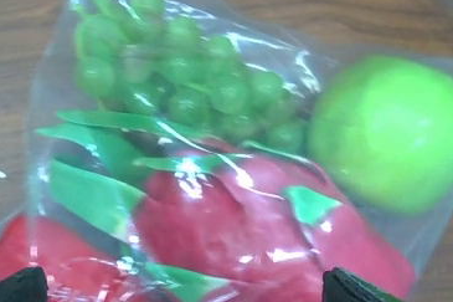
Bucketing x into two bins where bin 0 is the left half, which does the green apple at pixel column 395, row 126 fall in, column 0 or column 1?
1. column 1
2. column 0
1. column 1
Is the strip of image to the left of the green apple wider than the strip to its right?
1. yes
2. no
1. yes
